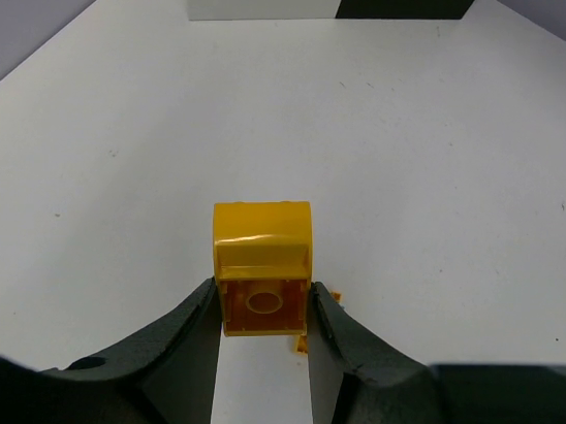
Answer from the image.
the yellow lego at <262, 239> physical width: 31 mm.
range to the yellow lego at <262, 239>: 123 mm.
